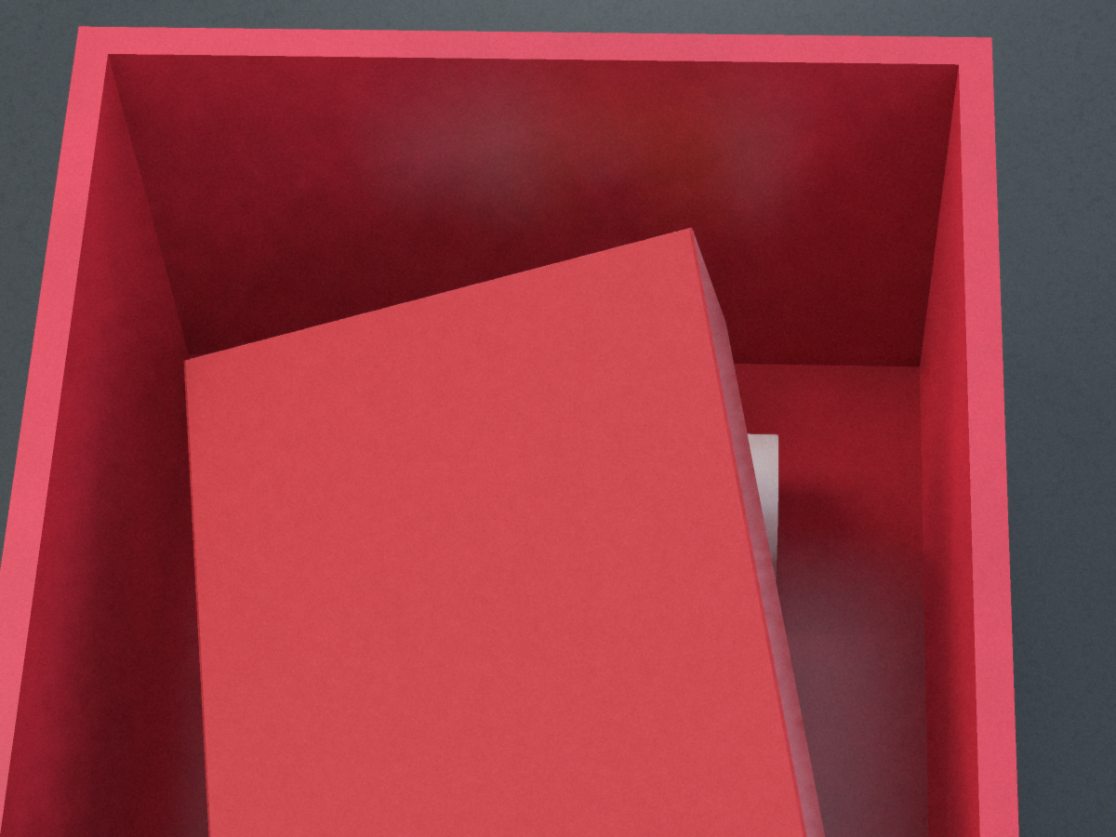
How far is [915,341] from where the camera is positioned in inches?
39.65

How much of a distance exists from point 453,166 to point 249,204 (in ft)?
0.221

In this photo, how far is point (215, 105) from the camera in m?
0.908

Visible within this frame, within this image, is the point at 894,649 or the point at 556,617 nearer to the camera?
the point at 556,617

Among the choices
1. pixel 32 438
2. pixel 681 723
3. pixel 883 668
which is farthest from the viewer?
pixel 883 668

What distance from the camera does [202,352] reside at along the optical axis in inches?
40.61

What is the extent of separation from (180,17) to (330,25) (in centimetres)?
5.4

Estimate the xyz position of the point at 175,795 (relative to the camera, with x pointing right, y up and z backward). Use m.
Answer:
(-0.117, -0.115, -0.955)

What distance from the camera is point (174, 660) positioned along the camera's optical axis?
97.8cm

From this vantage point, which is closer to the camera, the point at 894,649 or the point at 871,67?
the point at 871,67

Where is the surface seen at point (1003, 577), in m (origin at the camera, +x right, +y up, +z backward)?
(0.114, -0.040, -0.796)

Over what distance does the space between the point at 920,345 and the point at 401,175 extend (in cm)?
18.7

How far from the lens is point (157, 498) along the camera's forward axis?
980mm

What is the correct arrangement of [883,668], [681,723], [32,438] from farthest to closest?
[883,668], [32,438], [681,723]

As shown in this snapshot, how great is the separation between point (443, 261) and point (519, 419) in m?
0.154

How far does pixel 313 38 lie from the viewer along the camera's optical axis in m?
0.888

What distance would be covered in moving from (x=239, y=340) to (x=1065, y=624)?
282mm

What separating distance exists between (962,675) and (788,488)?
184 mm

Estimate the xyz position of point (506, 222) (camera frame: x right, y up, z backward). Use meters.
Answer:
(-0.016, 0.060, -0.956)

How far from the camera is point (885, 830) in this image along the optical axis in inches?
37.05

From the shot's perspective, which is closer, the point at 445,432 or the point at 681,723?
the point at 681,723

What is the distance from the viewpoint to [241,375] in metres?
0.868

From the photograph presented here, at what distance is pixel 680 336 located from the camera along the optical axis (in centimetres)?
83.6
